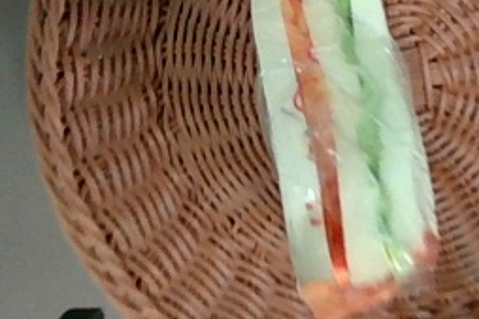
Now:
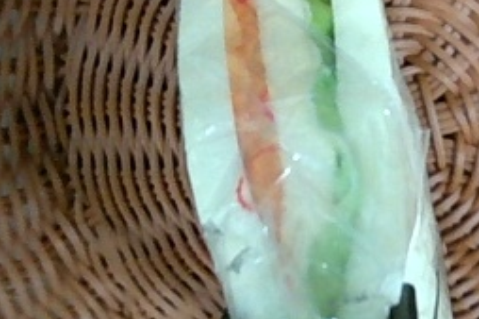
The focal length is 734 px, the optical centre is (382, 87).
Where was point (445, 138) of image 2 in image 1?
[434, 88]
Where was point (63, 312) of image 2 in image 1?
[152, 190]
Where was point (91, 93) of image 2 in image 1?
[183, 36]
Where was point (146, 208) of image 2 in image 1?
[216, 122]
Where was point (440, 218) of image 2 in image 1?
[426, 143]
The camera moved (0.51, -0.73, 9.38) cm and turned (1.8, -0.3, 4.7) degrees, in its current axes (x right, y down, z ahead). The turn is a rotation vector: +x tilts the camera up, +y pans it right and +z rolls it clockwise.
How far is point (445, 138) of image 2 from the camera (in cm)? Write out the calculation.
Match in image 1: (434, 88)
Lens distortion: small
Corrected for the turn = (434, 88) rotated by (-1.8, 0.3, -4.7) degrees = (439, 107)
Shift in y = 107 - 138 = -31 px
Pixels from centre = 107 - 87 = 20 px
Depth = (focal length * move down - pixels from centre * move ahead) / shift = (734 * (-0.73) - 20 * 9.38) / (-31) = (-535.82 - 187.6) / (-31) = -723.42 / (-31) = 23.3 cm
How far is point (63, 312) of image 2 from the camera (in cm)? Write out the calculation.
Match in image 1: (152, 190)
Lens distortion: small
Corrected for the turn = (152, 190) rotated by (-1.8, 0.3, -4.7) degrees = (165, 232)
Shift in x = 165 - 63 = 102 px
Pixels from centre = 165 - 382 = -217 px
Depth = (focal length * move right - pixels from centre * move ahead) / shift = (734 * 0.51 - (-217) * 9.38) / 102 = (374.34 - (-2035.46)) / 102 = 2409.8 / 102 = 23.6 cm
